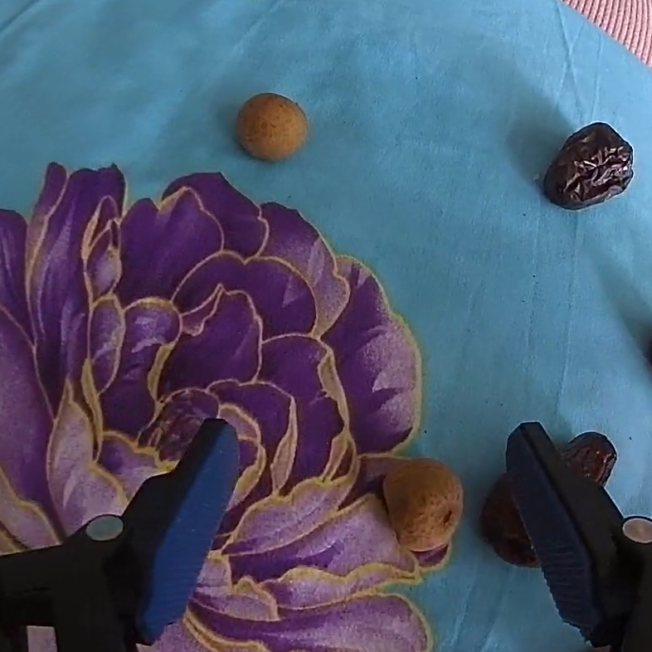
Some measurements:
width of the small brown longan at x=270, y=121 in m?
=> 0.026 metres
